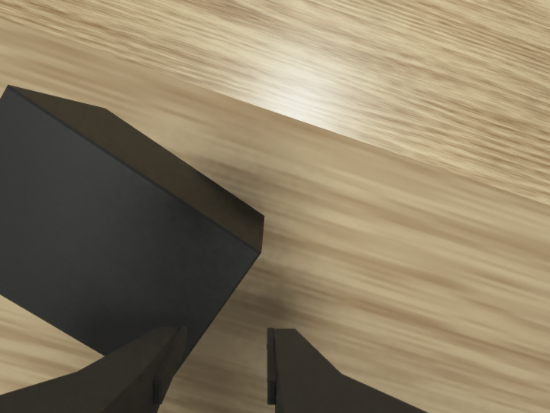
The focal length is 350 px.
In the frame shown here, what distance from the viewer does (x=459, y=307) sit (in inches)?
7.45

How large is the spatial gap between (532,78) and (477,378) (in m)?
0.163

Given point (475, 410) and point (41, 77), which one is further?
point (475, 410)

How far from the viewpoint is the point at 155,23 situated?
16.4cm

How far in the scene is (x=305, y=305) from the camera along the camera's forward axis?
188mm

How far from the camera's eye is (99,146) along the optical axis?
0.358 ft

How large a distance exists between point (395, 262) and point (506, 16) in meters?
0.131

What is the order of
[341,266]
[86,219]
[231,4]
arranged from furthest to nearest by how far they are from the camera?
[341,266]
[231,4]
[86,219]

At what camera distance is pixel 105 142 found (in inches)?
4.55

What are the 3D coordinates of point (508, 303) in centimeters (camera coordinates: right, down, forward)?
(12.7, 5.3, 18.9)

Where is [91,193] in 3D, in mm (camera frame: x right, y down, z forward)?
(-59, -4, 111)

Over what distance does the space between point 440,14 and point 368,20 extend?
34 mm

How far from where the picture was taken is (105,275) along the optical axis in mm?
115

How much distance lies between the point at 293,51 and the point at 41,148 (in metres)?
0.116

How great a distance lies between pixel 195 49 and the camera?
0.166 meters

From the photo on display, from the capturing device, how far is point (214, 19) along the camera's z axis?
0.164 m

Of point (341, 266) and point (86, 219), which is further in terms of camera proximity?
point (341, 266)
